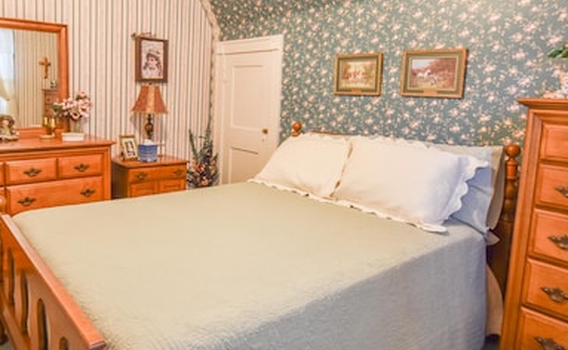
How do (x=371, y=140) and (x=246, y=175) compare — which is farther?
(x=246, y=175)

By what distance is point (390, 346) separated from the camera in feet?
5.55

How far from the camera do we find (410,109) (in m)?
3.04

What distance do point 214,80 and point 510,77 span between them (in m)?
2.67

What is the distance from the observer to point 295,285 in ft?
4.71

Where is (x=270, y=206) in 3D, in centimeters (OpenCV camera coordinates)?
(-8, 17, 236)

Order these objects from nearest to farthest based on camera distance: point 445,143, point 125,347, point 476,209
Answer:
point 125,347 < point 476,209 < point 445,143

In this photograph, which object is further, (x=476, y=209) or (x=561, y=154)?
(x=476, y=209)

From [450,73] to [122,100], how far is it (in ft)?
8.51

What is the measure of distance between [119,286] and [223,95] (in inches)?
127

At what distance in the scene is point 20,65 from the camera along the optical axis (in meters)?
2.98

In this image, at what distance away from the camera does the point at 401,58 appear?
3.04 metres

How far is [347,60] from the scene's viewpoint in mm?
3324

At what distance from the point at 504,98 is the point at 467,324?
1.25m

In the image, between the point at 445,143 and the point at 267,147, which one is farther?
the point at 267,147

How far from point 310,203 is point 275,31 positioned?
196 centimetres

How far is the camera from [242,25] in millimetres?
4085

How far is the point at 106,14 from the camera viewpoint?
346 cm

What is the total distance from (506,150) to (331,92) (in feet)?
4.46

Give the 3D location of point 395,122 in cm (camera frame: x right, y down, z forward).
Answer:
(73, -36, 312)

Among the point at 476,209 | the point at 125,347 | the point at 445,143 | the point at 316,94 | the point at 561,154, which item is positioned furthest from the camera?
the point at 316,94

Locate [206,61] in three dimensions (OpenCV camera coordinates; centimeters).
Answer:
(-80, -117, 435)

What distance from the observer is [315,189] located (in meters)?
2.67
